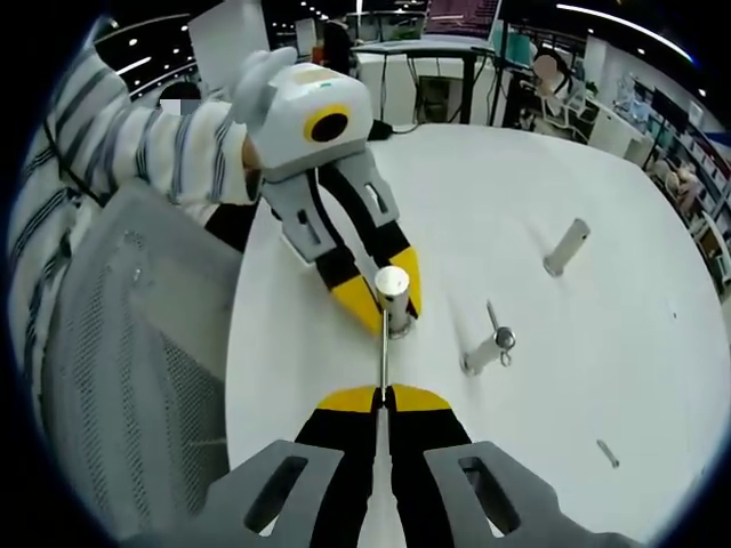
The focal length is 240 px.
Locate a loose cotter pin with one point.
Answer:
[608, 453]

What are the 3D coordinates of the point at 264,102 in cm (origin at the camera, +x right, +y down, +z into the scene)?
(-6.0, -9.4, 9.2)

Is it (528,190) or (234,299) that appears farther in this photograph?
(528,190)

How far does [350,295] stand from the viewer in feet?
0.486

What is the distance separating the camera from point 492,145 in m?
0.345

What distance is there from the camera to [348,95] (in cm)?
9.8

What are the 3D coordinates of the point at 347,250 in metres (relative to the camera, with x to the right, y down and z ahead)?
(-0.019, -0.019, 0.154)

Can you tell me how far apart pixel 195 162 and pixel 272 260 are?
5.07 inches

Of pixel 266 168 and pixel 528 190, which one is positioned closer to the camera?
pixel 266 168

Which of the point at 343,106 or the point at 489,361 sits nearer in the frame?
the point at 343,106

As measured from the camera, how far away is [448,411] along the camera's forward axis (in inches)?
3.02

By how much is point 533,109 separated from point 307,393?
240.5 cm

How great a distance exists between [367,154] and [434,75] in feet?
5.986

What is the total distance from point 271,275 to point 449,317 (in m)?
0.168

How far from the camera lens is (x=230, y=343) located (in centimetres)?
18.4

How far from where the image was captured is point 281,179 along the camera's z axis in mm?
140

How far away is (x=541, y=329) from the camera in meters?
0.173

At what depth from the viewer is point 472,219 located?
0.245 meters
